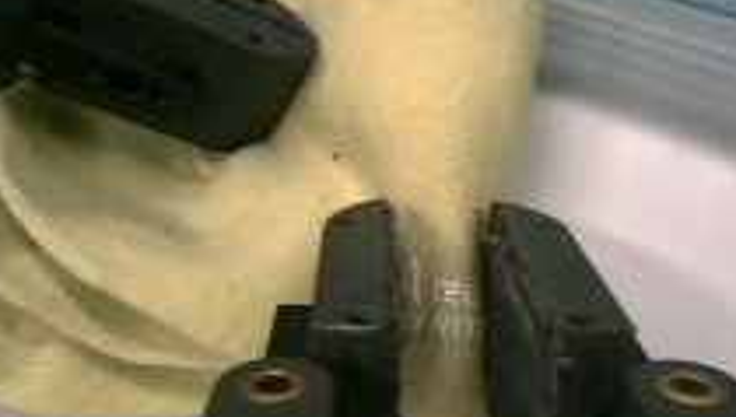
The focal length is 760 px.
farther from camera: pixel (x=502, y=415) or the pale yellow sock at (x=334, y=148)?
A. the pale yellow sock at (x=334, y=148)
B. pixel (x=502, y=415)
A
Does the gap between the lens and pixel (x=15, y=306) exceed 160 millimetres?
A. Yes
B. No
B
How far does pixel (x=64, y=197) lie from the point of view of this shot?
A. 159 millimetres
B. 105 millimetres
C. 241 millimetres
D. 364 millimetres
B
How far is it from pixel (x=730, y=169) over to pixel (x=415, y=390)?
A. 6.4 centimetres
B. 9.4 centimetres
A
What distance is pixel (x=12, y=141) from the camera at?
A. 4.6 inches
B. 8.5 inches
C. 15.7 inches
A
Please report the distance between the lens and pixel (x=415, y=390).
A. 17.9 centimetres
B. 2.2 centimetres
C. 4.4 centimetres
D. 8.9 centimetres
D
